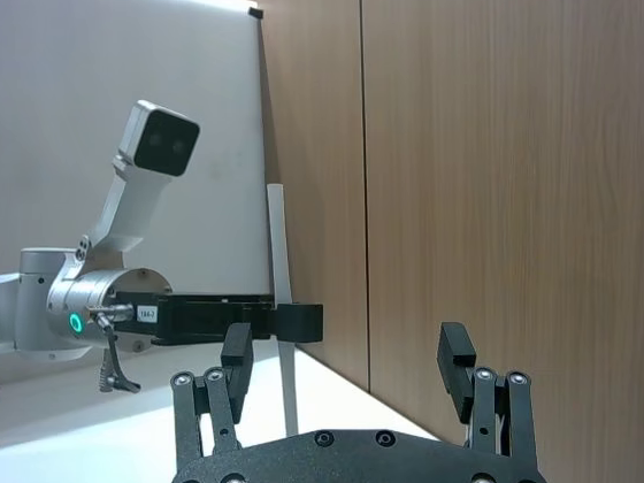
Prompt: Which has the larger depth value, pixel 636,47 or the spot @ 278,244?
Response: pixel 636,47

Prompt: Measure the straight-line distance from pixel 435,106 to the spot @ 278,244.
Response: 13.9 inches

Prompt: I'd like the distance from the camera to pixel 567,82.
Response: 14.9 inches

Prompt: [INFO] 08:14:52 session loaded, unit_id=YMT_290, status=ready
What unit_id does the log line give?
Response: YMT_290

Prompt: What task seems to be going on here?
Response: Another robot arm seems to be holding up a long, thin white strip, perhaps to hand it over.

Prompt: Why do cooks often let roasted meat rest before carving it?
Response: Resting helps the meat keep more of its juices when it is cut.

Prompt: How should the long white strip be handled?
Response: Grip it gently so it doesn't crease.

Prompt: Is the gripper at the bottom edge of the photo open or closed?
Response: It's open.

